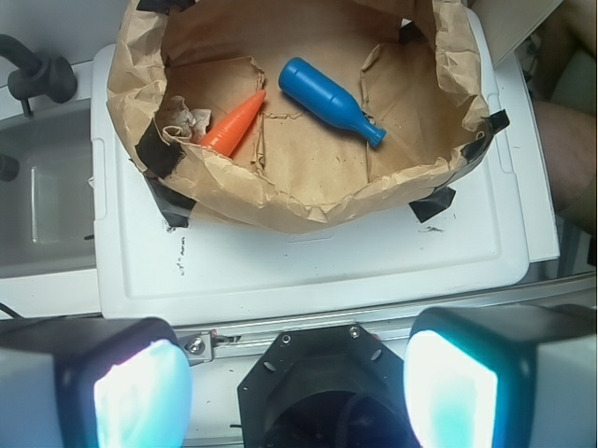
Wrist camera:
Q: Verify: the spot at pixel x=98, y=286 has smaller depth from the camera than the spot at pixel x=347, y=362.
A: No
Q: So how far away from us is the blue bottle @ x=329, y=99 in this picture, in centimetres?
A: The range from the camera to the blue bottle @ x=329, y=99 is 27 cm.
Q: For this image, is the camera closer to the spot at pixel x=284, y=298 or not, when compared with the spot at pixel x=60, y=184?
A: Yes
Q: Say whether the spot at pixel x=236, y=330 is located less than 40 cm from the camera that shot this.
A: Yes
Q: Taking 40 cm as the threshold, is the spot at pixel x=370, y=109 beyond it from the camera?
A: No
